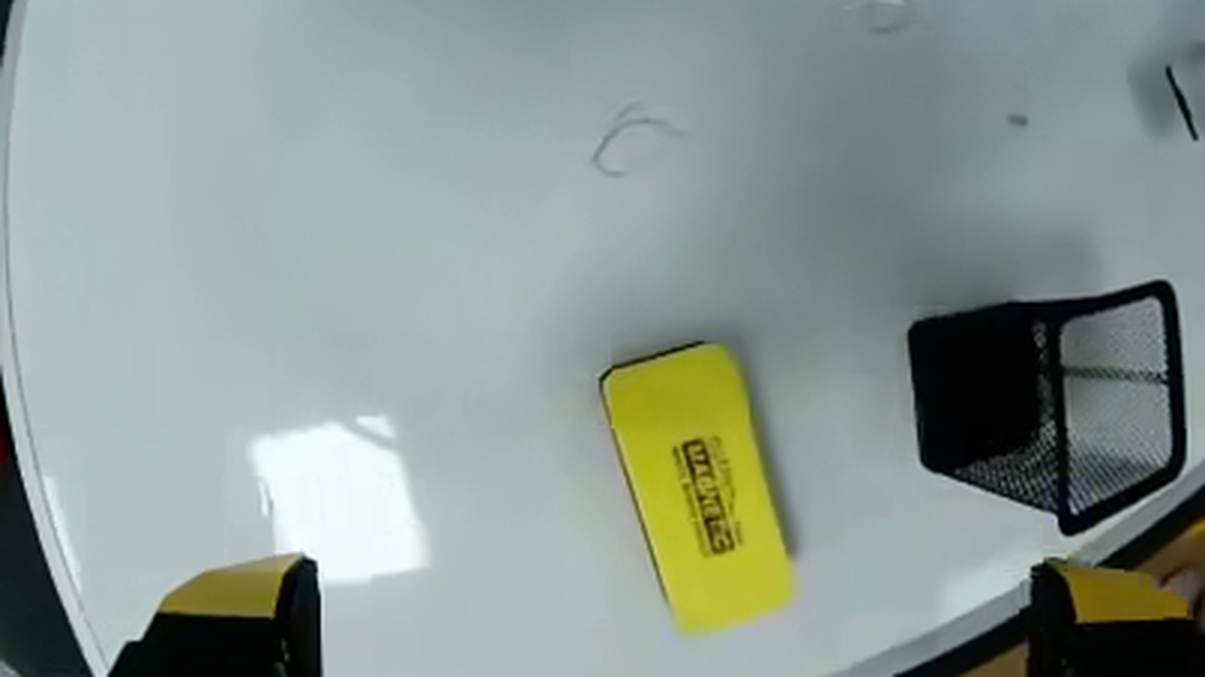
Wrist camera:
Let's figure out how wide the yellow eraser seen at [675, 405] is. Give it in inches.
approximately 1.9 in
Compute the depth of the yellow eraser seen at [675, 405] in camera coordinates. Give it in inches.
approximately 8.9 in
